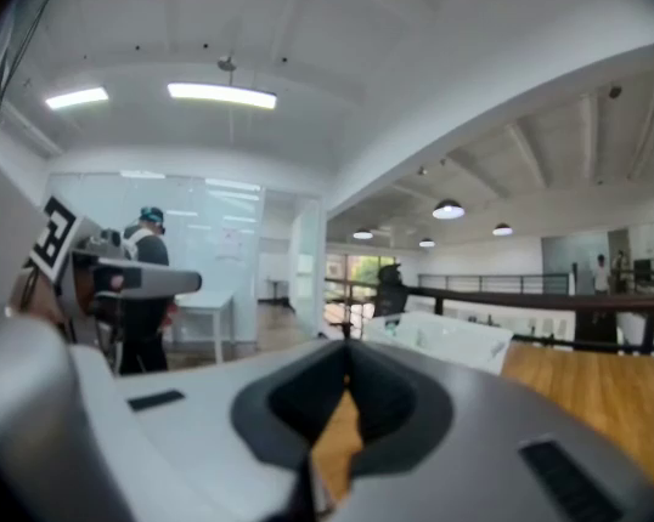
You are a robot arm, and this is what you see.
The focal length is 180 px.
**Question:** For the surface at x=184, y=162 and the surface at x=375, y=325, whose distance to the camera is larger?
**Answer:** The surface at x=184, y=162, it's more distant.

**Question:** The surface at x=238, y=200 or the surface at x=478, y=162: which one is farther away from the camera?
**Answer:** The surface at x=478, y=162 sits farther back.

**Question:** distance camera the surface at x=236, y=313
Use m.
**Answer:** About 2.65 m from the camera.

**Question:** Estimate how far the surface at x=238, y=200 lies from the surface at x=184, y=162 in the physical scene. Use m.
**Answer:** They're about 1.13 m apart.

**Question:** The surface at x=246, y=296 is how far from the camera, in m?
**Answer:** The depth is 2.71 m.

**Question:** Given 1 m, is the surface at x=294, y=124 nearer the camera than that?
**Answer:** no

